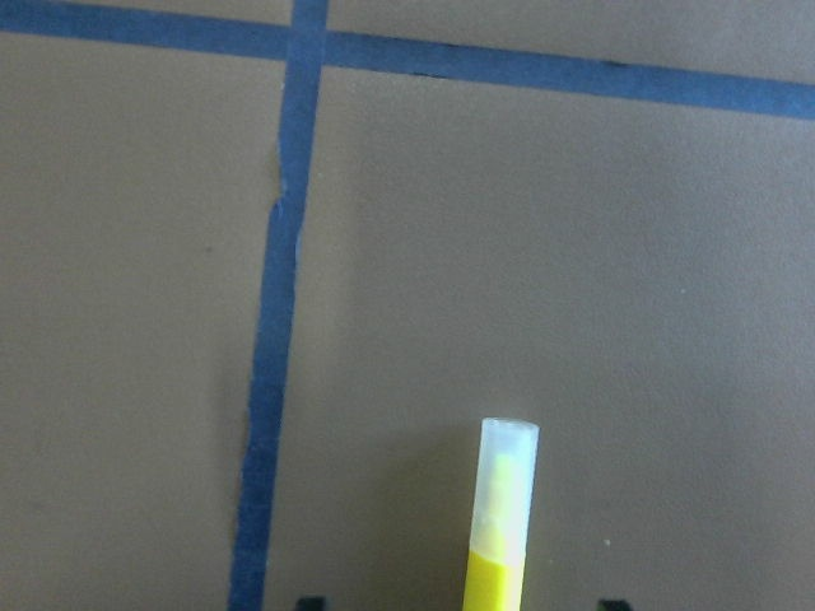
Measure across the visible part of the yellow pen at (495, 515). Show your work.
Physical size ≈ 1.5 cm
Opposite edges: (473, 513), (528, 519)
Size in pixels = √((528 - 473)² + (519 - 513)²) = 55 px
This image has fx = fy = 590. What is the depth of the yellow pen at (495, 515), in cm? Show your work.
Distance = focal length × physical size / size in pixels = 590 × 1.5 / 55 = 16.1 cm
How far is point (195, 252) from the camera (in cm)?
16.9
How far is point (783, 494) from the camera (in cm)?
17.1
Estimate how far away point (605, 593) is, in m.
0.170
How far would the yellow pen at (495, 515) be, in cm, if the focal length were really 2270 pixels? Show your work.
Distance = focal length × physical size / size in pixels = 2270 × 1.5 / 55 = 61.9 cm
